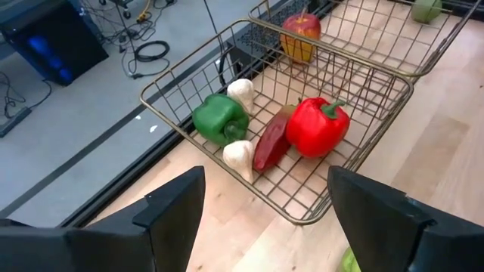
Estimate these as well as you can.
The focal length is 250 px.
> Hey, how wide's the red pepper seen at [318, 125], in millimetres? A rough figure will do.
74 mm.
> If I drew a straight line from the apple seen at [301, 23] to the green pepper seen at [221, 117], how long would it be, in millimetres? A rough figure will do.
234 mm.
